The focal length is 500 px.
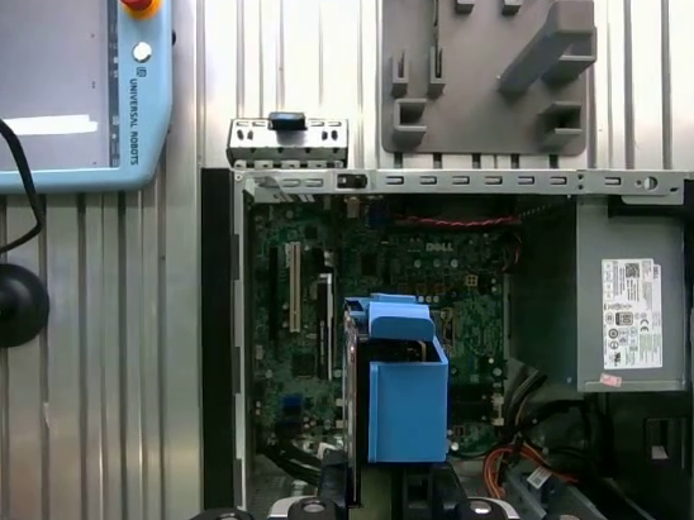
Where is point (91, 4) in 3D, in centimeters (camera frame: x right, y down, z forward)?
(-24.3, -24.3, 48.3)

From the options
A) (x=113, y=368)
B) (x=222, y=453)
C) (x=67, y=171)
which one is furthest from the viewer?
(x=113, y=368)

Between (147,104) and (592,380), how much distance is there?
440mm

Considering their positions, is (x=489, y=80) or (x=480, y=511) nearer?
(x=480, y=511)

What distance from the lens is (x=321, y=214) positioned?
48.8cm

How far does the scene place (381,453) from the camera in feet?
0.406

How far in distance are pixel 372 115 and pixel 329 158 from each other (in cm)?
15.4

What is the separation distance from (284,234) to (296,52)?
0.187 meters

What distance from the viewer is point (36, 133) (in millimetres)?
478

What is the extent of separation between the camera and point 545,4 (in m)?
0.504

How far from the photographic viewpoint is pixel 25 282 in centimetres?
49.5

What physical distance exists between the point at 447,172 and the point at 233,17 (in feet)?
1.040

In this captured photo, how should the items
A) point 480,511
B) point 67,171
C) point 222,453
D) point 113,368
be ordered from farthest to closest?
point 113,368 > point 67,171 > point 222,453 > point 480,511

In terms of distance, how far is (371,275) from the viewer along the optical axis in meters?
0.485

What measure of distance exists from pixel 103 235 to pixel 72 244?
0.104 feet

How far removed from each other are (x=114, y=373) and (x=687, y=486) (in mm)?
504

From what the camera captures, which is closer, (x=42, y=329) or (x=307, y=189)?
(x=307, y=189)

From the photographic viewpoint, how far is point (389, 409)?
0.406ft

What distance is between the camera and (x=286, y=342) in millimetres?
483

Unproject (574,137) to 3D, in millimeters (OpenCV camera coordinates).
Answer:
(218, -118, 475)

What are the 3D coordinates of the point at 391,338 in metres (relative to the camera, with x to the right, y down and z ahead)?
(0.012, 0.020, 0.129)

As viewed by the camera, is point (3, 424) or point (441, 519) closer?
point (441, 519)

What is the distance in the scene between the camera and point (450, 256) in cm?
48.6
